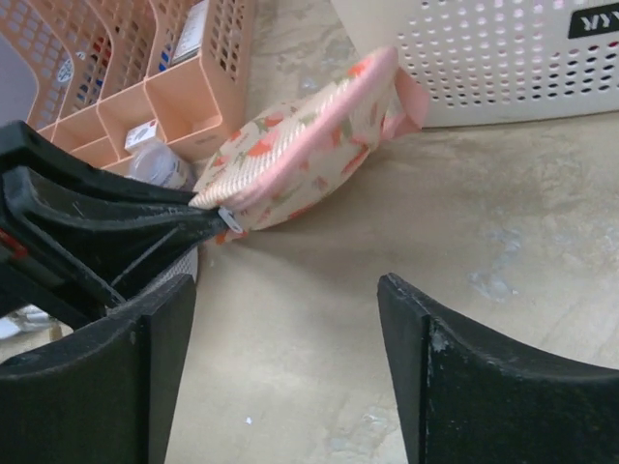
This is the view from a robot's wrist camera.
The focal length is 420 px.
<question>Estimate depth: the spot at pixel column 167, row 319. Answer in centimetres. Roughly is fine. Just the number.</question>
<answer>11</answer>
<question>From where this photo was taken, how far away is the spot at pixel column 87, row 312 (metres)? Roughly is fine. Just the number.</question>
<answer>0.21</answer>
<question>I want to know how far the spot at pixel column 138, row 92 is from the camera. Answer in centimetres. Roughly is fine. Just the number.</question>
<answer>49</answer>
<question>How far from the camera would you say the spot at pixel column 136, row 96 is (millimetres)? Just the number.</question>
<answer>495</answer>
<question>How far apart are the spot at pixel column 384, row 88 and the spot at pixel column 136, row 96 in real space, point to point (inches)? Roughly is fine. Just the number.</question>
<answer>14</answer>
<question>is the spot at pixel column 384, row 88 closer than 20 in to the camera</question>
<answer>Yes.</answer>
